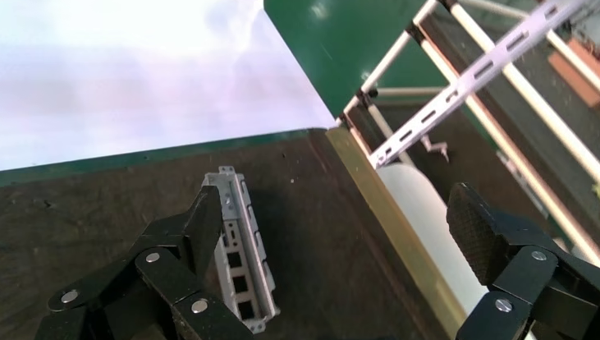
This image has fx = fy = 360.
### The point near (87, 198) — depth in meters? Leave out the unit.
0.271

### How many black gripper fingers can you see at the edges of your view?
Two

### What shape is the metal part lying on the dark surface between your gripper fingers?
It is a long, narrow, channel-like piece with rectangular openings along it.

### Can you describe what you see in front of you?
A slotted metal bracket lies on a dark, worn surface between the two black fingers of a gripper. A large, bright white sheet or panel is at the upper left, next to a green area. On the right there is a frame of pale tubes with black joints, along with a slotted metal strip.

